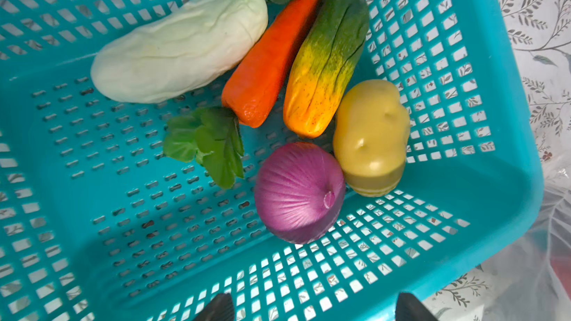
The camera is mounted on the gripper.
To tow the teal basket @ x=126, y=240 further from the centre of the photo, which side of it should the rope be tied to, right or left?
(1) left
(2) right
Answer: (1) left
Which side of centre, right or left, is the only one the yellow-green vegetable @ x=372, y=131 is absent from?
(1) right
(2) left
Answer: (2) left
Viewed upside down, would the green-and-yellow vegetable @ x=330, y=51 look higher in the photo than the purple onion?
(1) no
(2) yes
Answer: (1) no
